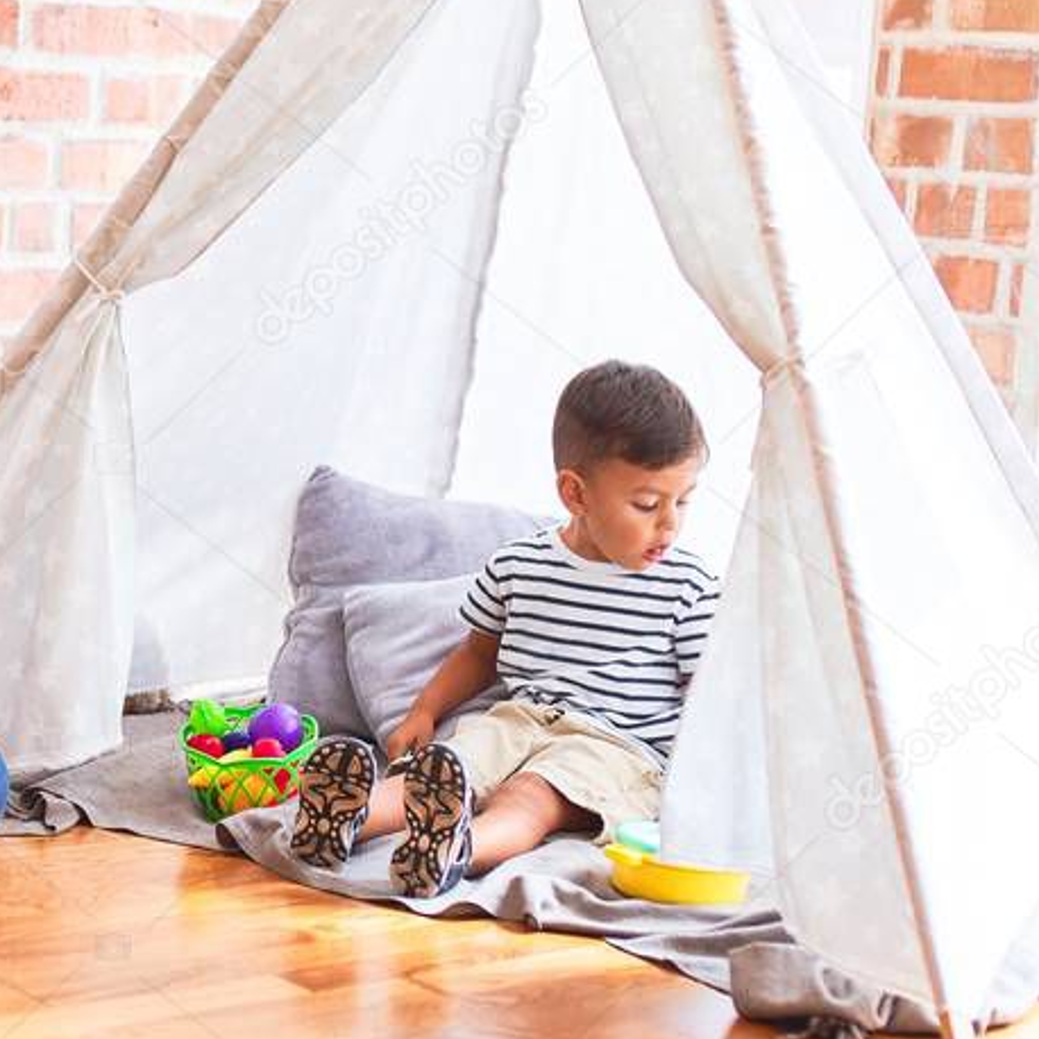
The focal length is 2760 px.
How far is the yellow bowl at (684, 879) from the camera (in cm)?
293.2
